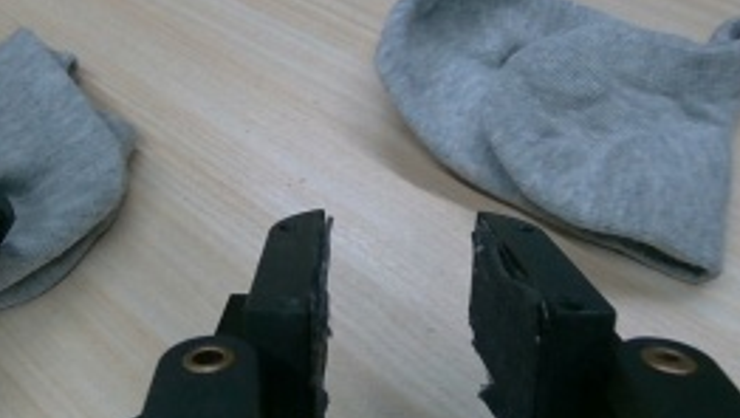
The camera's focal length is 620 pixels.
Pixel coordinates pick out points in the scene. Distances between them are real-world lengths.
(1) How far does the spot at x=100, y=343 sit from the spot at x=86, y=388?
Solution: Looks like 1.1 centimeters.
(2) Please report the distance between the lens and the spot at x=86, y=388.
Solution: Around 13.7 centimeters.
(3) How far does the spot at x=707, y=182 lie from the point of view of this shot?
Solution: 14.8 centimeters from the camera.
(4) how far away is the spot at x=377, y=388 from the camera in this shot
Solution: 13.5 centimeters.
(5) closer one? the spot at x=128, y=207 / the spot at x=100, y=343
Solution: The spot at x=100, y=343 is nearer.
